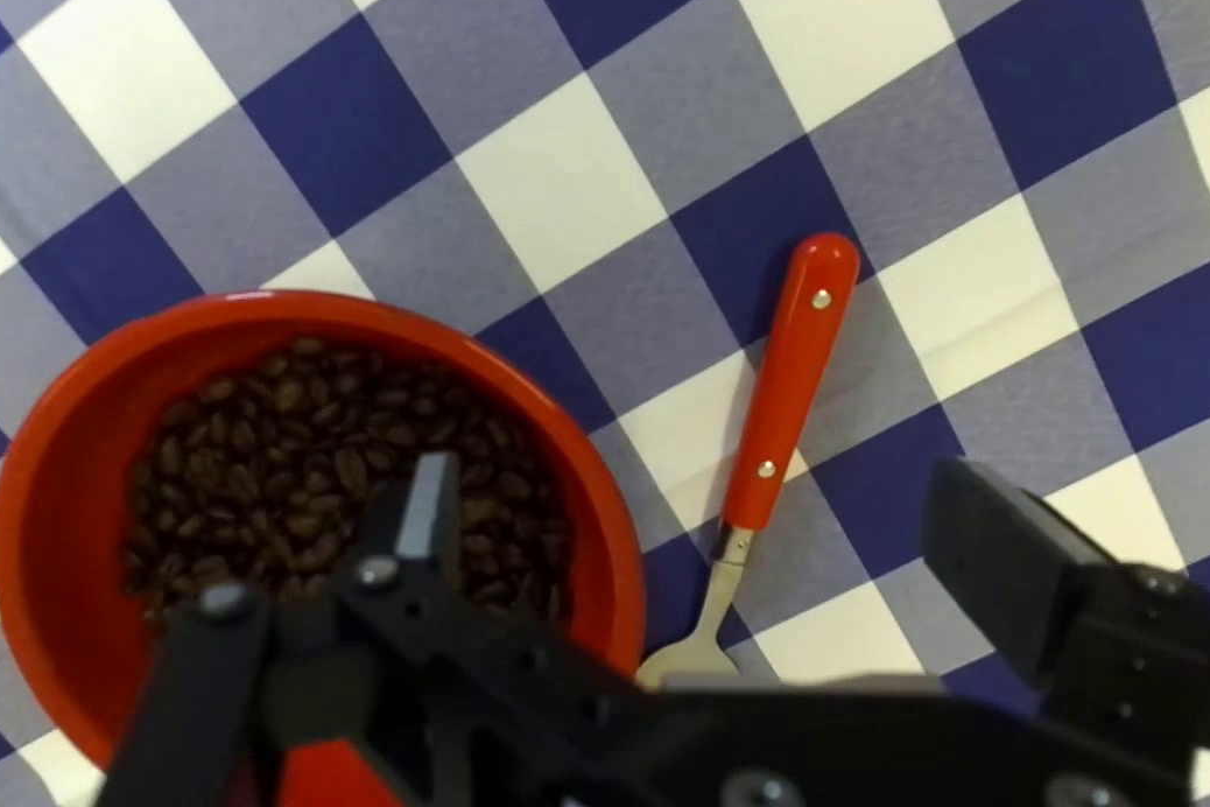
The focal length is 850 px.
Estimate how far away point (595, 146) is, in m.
0.232
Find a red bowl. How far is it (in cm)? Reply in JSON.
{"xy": [74, 630], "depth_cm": 23.7}
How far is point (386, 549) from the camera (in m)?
0.122
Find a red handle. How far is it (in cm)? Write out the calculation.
Location: (824, 262)
Edges: (738, 526), (835, 234)
Span in the image = sqrt((835 - 738)^2 + (526 - 234)^2) = 308 px
Real span ≈ 8.9 cm
Depth = focal length * real span / span in the image = 850 * 8.9 / 308 = 24.6 cm
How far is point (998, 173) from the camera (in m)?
0.231
